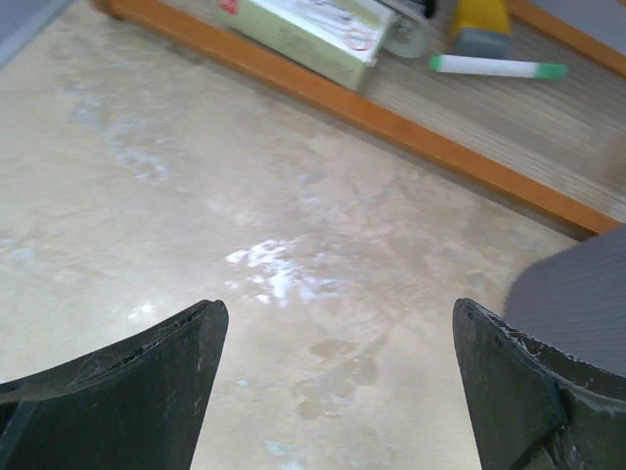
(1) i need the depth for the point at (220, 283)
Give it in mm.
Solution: 276 mm
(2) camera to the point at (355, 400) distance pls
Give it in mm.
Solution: 268 mm
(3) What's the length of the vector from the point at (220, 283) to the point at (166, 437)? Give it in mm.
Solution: 173 mm
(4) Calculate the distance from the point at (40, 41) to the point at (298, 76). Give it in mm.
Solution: 172 mm
